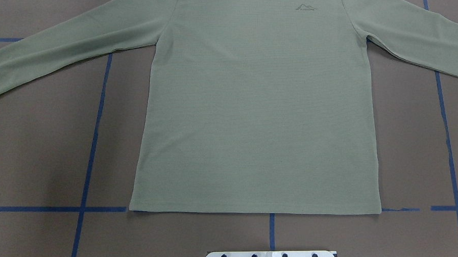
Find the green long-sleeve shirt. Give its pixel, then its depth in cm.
(258, 97), 84.5 cm
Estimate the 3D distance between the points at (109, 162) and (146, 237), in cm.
18.4
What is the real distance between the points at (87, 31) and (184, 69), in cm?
26.9
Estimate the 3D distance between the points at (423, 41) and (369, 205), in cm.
42.7
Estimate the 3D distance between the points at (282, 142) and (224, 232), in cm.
22.3
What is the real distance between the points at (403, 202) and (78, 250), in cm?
67.9
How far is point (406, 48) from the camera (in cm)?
89.3
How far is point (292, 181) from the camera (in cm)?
77.4
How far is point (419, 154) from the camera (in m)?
0.80
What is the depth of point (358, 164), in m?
0.79
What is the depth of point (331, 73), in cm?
86.4
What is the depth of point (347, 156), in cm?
79.4
